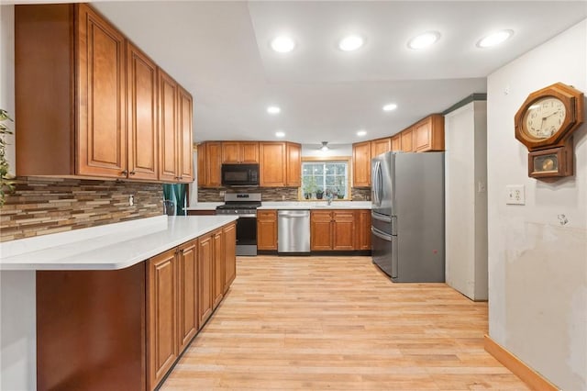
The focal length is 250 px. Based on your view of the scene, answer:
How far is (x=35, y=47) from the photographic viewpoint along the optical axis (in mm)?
1249

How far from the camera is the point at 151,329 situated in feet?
4.26

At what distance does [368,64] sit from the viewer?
1.72 metres

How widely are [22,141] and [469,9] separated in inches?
90.4

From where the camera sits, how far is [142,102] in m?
1.79

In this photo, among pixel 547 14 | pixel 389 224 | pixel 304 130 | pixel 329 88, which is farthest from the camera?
pixel 304 130

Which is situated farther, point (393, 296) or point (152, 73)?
point (393, 296)

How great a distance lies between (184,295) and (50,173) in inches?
40.0

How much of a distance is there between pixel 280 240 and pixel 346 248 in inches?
48.1

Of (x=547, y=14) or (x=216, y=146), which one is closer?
(x=547, y=14)

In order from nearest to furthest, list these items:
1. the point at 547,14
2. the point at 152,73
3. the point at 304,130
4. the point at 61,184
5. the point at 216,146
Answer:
1. the point at 547,14
2. the point at 61,184
3. the point at 152,73
4. the point at 304,130
5. the point at 216,146

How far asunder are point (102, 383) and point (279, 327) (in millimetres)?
1238

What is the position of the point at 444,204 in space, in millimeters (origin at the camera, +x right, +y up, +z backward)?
(1935, -112, -3178)

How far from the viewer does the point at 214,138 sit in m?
4.57

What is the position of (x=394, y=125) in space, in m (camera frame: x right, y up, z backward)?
(1.54, 1.06, -3.76)

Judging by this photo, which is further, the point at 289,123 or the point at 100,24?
the point at 289,123

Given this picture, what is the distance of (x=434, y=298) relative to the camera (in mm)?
2721

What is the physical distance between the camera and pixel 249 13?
4.38ft

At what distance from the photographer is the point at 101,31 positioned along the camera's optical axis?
4.64 feet

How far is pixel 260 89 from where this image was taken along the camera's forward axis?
2436 mm

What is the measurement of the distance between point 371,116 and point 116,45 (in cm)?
278

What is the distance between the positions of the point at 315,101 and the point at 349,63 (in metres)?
1.09

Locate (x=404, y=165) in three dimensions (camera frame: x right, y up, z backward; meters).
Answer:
(1.46, 0.39, -3.25)
